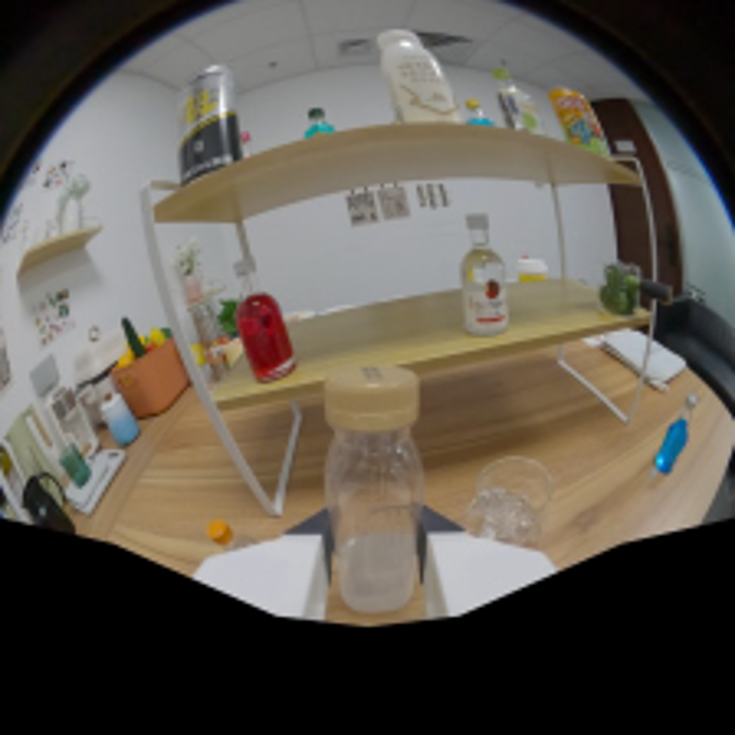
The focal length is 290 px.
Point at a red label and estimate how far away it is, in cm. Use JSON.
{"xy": [483, 283], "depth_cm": 19.9}
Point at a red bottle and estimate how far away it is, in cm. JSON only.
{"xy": [264, 336], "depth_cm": 20.9}
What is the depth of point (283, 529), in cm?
26.5
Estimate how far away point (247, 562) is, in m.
0.07
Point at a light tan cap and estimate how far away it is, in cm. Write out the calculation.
Position in the image: (372, 395)
Edge pixels: (326, 400), (418, 400)
Apparent size = 418 − 326 = 92 px
Physical size ≈ 3.0 cm
Distance from the camera = focal length × physical size ÷ apparent size = 290 × 3.0 ÷ 92 = 9.5 cm
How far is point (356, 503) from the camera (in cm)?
9.4
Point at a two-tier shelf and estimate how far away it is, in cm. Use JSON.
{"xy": [411, 329], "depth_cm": 26.7}
